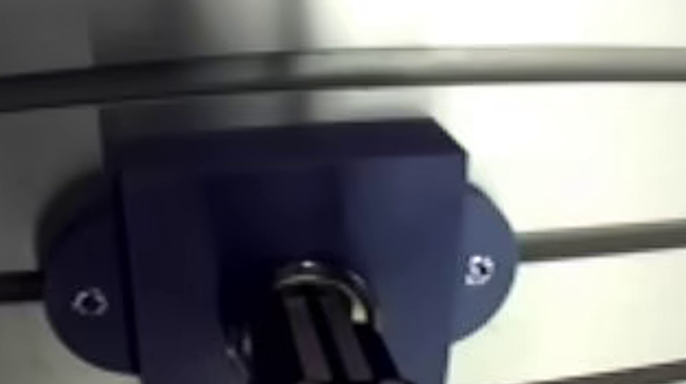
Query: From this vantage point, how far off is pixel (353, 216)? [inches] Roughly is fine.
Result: Around 7 in.
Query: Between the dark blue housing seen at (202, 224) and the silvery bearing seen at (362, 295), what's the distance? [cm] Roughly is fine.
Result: Around 4 cm.
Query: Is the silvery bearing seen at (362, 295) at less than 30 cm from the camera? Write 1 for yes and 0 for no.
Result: 1
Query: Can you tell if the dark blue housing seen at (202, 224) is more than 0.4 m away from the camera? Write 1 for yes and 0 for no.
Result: 0
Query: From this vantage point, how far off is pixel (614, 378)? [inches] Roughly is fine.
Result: Around 10 in.
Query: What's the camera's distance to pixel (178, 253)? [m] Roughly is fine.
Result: Around 0.18 m.
